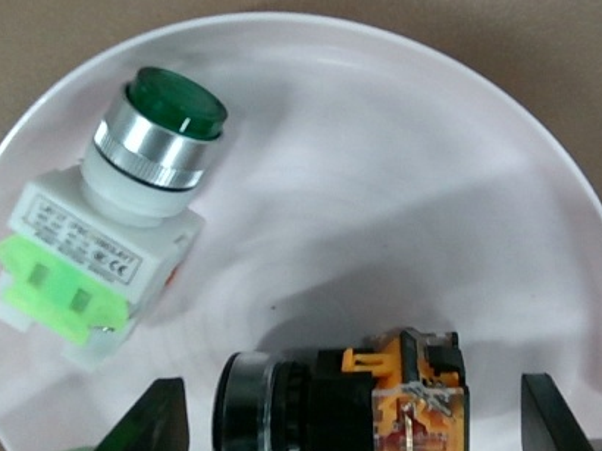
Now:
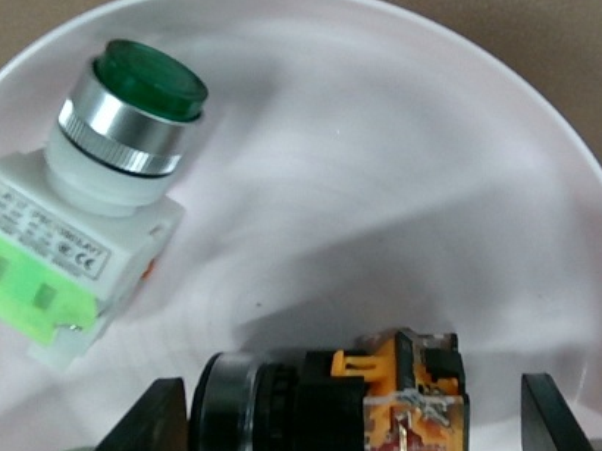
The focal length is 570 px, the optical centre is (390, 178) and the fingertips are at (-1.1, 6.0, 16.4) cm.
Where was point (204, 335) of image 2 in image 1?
[223, 336]
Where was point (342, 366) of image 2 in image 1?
[352, 363]
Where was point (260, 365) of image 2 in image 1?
[276, 363]
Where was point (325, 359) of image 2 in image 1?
[335, 356]
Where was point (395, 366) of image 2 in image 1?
[401, 362]
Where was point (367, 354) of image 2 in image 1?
[375, 352]
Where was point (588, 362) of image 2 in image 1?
[578, 354]
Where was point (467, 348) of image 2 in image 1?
[467, 344]
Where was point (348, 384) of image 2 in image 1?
[357, 379]
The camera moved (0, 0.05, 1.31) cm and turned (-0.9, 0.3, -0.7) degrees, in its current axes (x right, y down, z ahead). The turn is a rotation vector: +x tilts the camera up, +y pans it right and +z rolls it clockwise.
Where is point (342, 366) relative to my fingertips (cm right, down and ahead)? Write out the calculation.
Match in image 1: (352, 363)
Lens distortion: small
Corrected for the turn = (352, 363) rotated by (0.9, -0.3, 0.7) degrees = (347, 353)
Disparity in y = 353 − 366 = -13 px
Pixels from centre = 353 − 178 = 175 px
Depth = (focal length × move down − pixels from centre × move ahead) / disparity = (570 × 0.05 − 175 × 1.31) / (-13) = (28.5 − 229.25) / (-13) = -200.75 / (-13) = 15.4 cm
Right of the camera = (x − centre x) × depth / focal length = (342 − 390) × 15.4 / 570 = -1.3 cm
Down from the camera = (y − centre y) × depth / focal length = (366 − 178) × 15.4 / 570 = 5.1 cm
Offset = (right, down, depth) − fingertips = (-1.3, 5.1, 15.4) − (-1.1, 6.0, 16.4) = (-0.2, -0.9, -1.0) cm
Would the fingertips close on that exact spot? yes
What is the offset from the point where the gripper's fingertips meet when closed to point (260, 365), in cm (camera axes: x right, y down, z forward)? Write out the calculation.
Match in image 1: (276, 363)
Lens distortion: small
Corrected for the turn = (276, 363) rotated by (0.9, -0.3, 0.7) degrees = (271, 352)
Disparity in y = 352 − 365 = -13 px
Pixels from centre = 352 − 178 = 174 px
Depth = (focal length × move down − pixels from centre × move ahead) / disparity = (570 × 0.05 − 174 × 1.31) / (-13) = (28.5 − 227.94) / (-13) = -199.44 / (-13) = 15.3 cm
Right of the camera = (x − centre x) × depth / focal length = (260 − 390) × 15.3 / 570 = -3.5 cm
Down from the camera = (y − centre y) × depth / focal length = (365 − 178) × 15.3 / 570 = 5.0 cm
Offset = (right, down, depth) − fingertips = (-3.5, 5.0, 15.3) − (-1.1, 6.0, 16.4) = (-2.4, -1.0, -1.1) cm
Would the fingertips close on that exact spot? maybe
